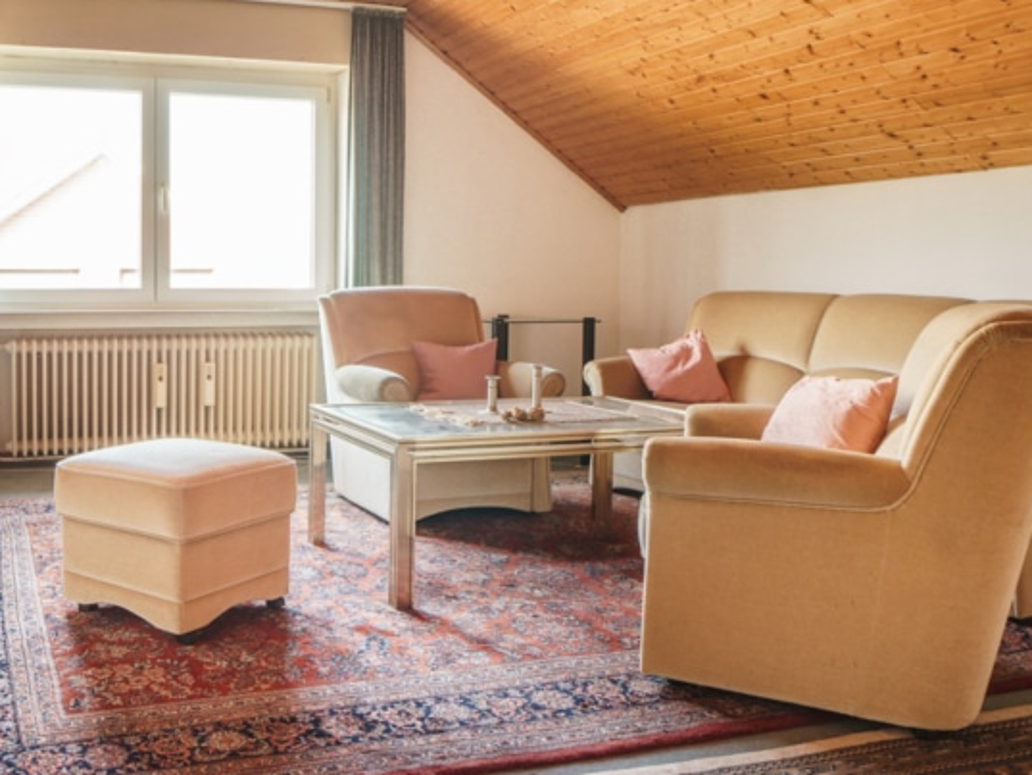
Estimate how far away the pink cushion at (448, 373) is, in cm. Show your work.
Opposite edges: (418, 369), (495, 369)
Physical span ≈ 33.4 cm
Span in the image = 495 − 418 = 77 px
Focal length ≈ 1090 px
Depth = focal length × physical span / span in the image = 1090 × 33.4 / 77 = 472.8 cm
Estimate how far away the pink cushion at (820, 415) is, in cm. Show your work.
Opposite edges: (770, 415), (890, 414)
Physical span ≈ 31.2 cm
Span in the image = √((890 − 770)² + (415 − 414)²) = 120 px
Depth = focal length × physical span / span in the image = 1090 × 31.2 / 120 = 283.4 cm
